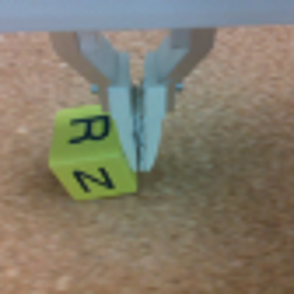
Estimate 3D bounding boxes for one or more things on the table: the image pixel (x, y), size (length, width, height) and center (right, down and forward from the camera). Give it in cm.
yellow-green letter cube: [89, 159], [3.7, 3.3, 4.0], [-2.5, 0.4, 18.7] cm

